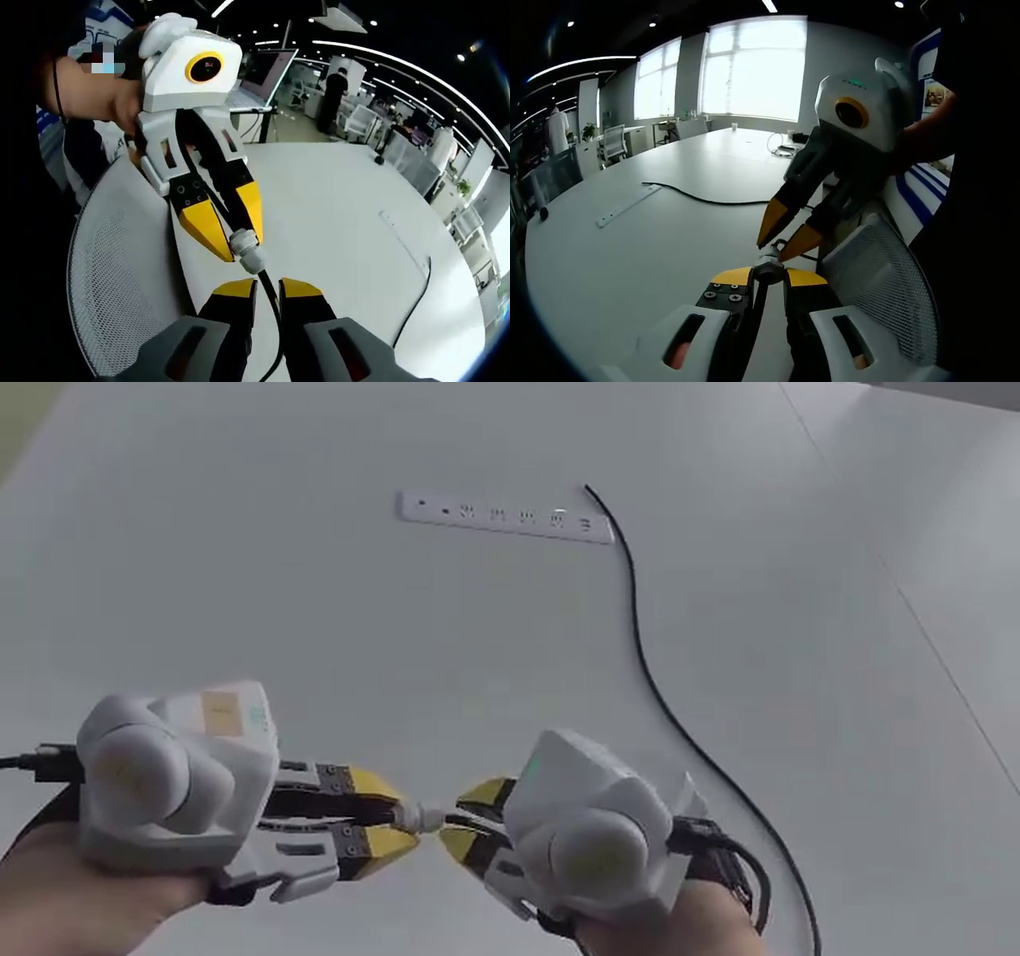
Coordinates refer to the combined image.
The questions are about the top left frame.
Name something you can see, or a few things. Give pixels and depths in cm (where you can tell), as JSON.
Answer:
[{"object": "gland", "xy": [245, 241], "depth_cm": 11.4}, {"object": "thin black cable", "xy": [268, 288]}]

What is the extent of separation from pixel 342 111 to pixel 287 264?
3224mm

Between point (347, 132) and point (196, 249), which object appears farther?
point (347, 132)

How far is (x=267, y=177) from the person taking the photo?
0.48 metres

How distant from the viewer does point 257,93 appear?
546 mm

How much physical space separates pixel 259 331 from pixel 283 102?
5015 millimetres

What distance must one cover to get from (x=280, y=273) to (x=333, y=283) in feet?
0.36

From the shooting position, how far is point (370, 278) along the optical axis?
0.968 feet

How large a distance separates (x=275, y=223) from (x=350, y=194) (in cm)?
30.1

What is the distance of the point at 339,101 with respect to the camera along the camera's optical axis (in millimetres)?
2621

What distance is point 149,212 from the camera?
10.98 inches

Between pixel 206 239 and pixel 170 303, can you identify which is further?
pixel 170 303

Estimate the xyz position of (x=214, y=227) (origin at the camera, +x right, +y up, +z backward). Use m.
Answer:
(-0.033, -0.020, -0.112)

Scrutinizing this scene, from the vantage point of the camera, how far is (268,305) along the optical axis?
0.779 ft

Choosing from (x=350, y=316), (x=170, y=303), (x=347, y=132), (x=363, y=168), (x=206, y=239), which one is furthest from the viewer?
(x=347, y=132)

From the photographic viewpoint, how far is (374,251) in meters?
0.35

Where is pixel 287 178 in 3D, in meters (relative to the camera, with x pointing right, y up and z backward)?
(0.074, 0.056, -0.494)

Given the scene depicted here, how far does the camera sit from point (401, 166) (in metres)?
0.85
